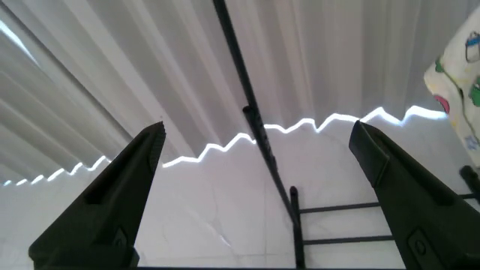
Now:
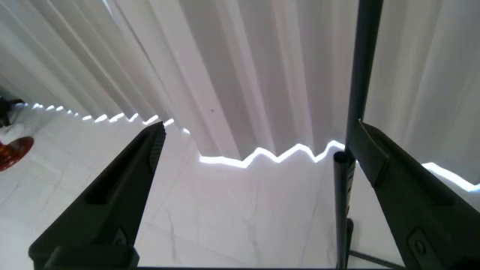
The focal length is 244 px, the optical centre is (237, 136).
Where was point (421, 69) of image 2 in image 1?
[301, 47]
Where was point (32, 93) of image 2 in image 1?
out of view
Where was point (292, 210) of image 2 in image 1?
[247, 192]
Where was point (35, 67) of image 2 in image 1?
out of view
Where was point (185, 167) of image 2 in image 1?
hidden
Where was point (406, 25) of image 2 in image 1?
[278, 17]
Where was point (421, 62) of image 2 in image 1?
[299, 42]
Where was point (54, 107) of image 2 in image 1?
out of view
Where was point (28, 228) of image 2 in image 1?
out of view
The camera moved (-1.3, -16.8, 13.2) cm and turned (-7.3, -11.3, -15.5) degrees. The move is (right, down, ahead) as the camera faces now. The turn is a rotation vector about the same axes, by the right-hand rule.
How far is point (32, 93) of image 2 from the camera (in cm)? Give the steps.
Match in image 1: out of view, so can't triangulate
Depth ≈ 200.5 cm
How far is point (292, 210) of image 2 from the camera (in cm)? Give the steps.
Match in image 1: (247, 192)
Lens distortion: small
Corrected for the turn = (247, 192) rotated by (7.3, 11.3, 15.5) degrees = (284, 168)
Shift in y = 168 - 210 = -42 px
Pixels from centre = 168 - 136 = 32 px
Depth = (focal length * move down - pixels from centre * move ahead) / shift = (244 * (-16.8) - 32 * 13.2) / (-42) = (-4099.2 - 422.4) / (-42) = -4521.6 / (-42) = 107.7 cm
